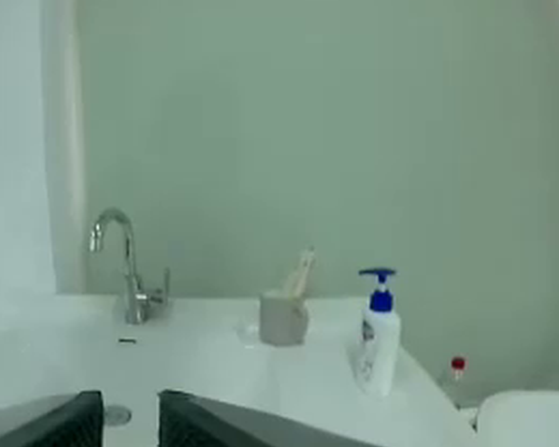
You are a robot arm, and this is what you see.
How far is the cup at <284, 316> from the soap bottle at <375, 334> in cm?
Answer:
20.5
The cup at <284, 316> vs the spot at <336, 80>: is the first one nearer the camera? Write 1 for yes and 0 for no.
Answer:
1
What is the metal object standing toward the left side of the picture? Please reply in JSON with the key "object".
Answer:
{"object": "faucet"}
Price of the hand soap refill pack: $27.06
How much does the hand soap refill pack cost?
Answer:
The hand soap refill pack costs $27.06.
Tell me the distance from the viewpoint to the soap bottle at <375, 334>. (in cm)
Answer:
48.3
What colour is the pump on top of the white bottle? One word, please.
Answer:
Blue
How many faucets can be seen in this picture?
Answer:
Just one
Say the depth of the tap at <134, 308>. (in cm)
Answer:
65.8
